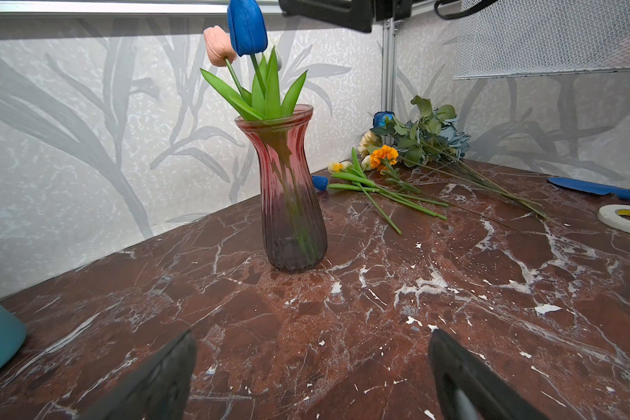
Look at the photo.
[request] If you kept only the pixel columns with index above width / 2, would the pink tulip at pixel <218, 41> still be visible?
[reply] No
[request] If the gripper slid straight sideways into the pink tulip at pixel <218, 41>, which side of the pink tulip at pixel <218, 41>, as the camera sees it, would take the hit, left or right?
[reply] Right
